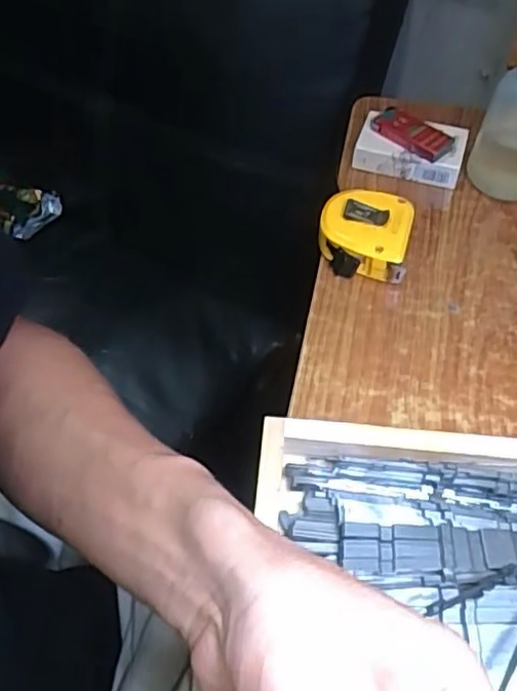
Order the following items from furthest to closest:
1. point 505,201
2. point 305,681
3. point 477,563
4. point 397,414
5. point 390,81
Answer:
point 390,81 → point 505,201 → point 397,414 → point 477,563 → point 305,681

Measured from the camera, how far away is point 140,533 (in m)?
0.27

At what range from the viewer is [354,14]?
0.69 metres

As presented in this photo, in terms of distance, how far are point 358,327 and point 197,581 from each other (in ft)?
0.79

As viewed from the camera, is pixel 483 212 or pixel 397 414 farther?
pixel 483 212

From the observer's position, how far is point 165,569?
25.6 centimetres

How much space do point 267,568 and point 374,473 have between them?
0.483 feet

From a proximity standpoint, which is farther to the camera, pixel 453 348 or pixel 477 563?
pixel 453 348

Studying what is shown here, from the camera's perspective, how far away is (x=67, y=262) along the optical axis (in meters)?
1.16

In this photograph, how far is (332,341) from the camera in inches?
17.03

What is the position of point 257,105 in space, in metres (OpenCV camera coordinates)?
(-0.001, -0.338, 0.854)

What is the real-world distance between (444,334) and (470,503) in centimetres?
12.7

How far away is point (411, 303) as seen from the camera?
45.3cm

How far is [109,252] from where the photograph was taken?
3.711ft

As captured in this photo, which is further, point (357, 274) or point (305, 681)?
point (357, 274)

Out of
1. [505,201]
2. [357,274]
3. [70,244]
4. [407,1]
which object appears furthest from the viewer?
[70,244]

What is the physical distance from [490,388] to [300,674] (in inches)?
10.16

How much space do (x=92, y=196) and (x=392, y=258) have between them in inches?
30.38

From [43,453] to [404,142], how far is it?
38.5 centimetres

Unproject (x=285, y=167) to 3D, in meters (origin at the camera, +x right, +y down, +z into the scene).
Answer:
(0.038, -0.251, 0.863)

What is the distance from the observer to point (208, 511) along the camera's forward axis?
0.25m

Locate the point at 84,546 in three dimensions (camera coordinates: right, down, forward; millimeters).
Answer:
(-79, 91, 294)

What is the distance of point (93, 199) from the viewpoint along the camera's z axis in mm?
1080
